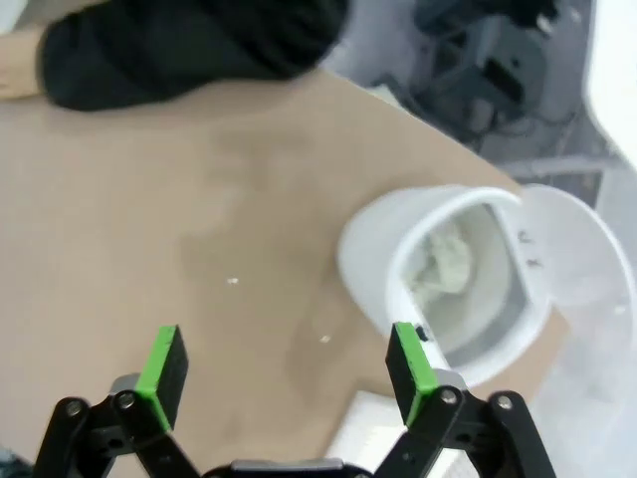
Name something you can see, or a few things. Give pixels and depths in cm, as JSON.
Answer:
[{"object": "white bin", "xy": [368, 268], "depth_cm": 25.7}]

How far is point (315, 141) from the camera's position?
325 mm

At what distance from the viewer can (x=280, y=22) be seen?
0.246 metres

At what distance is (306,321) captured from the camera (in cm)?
35.0

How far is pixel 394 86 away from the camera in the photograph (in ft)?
3.784

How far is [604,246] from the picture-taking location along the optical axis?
132 mm

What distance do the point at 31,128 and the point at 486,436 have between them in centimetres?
42.2

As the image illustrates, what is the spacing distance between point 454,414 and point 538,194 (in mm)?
152

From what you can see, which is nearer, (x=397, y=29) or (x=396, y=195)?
(x=396, y=195)

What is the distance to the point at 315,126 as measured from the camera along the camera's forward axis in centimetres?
32.3

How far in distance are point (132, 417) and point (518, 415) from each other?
0.348ft

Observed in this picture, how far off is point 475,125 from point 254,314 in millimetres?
1301

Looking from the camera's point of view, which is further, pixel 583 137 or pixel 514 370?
pixel 583 137

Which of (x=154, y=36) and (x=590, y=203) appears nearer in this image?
(x=154, y=36)

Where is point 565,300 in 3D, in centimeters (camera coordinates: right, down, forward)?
(17.3, 3.7, 21.0)

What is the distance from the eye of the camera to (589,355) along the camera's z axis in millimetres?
1138

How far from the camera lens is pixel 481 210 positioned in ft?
0.914

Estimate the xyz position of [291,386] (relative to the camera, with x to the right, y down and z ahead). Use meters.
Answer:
(-0.029, 0.145, 0.358)
